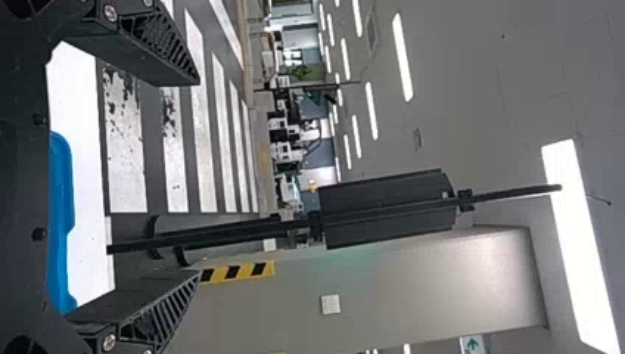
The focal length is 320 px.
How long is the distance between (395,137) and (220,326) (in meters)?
4.331

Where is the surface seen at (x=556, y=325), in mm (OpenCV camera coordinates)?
(1644, 1032, 2184)

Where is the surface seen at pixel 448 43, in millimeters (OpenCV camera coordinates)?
(1352, -1360, 3277)

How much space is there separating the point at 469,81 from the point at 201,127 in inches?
109.84

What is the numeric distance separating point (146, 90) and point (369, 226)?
6.303 ft

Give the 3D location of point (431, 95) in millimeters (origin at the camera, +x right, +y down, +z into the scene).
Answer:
(1381, -978, 3883)

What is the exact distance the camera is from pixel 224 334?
2.241 metres

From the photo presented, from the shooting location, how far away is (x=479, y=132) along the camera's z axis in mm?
2888

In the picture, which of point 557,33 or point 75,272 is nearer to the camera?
point 75,272

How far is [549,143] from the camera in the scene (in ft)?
6.762

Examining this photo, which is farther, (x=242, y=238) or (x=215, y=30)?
(x=215, y=30)

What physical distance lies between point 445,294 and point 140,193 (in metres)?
2.222

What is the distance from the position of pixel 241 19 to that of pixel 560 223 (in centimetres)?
699.7

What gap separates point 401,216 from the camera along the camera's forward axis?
165.2cm

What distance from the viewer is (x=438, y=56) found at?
11.739ft

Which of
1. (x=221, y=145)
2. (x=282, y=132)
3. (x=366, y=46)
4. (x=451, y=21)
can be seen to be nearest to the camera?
(x=451, y=21)

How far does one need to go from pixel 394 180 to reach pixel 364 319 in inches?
43.81

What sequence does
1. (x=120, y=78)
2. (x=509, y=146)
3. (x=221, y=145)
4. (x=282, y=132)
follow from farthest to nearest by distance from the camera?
(x=282, y=132) → (x=221, y=145) → (x=509, y=146) → (x=120, y=78)

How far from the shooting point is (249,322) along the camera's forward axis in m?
2.252

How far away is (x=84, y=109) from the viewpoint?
565 millimetres

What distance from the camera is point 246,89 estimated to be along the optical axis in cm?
669.2

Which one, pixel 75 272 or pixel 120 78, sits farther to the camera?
pixel 120 78

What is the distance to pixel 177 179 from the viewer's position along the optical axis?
2.744 metres
